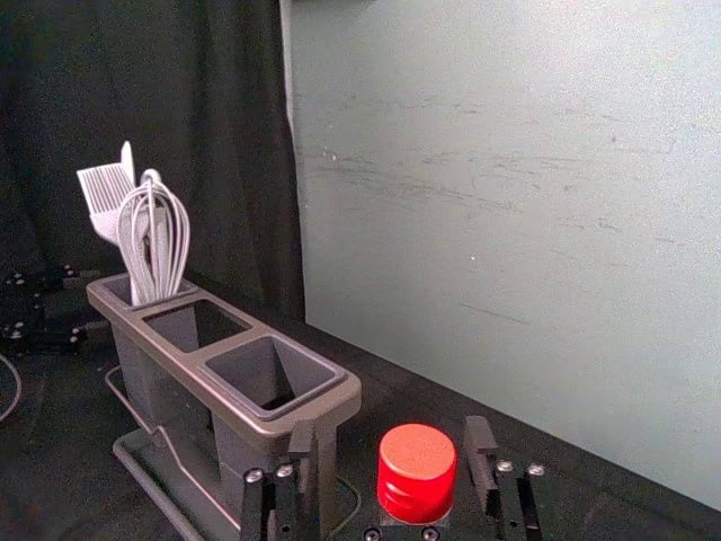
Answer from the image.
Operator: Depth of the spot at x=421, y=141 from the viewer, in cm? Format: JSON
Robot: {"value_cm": 76.4}
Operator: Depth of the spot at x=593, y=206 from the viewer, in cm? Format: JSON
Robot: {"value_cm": 62.0}
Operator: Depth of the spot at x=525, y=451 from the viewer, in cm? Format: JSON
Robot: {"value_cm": 40.0}
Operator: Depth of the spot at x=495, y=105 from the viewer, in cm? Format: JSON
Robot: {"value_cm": 66.6}
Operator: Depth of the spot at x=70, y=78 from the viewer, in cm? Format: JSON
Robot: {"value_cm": 72.3}
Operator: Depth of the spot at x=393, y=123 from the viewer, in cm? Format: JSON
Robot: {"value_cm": 78.9}
